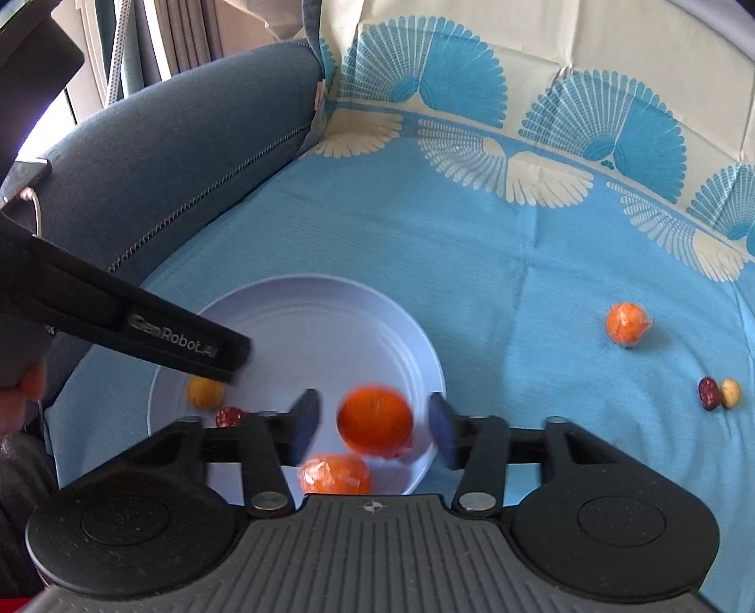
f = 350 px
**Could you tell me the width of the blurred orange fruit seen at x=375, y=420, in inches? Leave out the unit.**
1.6

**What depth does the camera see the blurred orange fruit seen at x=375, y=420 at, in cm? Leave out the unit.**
17.5

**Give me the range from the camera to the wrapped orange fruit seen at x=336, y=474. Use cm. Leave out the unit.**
16.9

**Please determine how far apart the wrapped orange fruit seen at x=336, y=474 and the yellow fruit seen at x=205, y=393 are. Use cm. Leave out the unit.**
10.3

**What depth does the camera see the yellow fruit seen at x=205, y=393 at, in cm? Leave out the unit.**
20.8

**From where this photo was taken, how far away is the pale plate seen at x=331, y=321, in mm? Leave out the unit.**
258

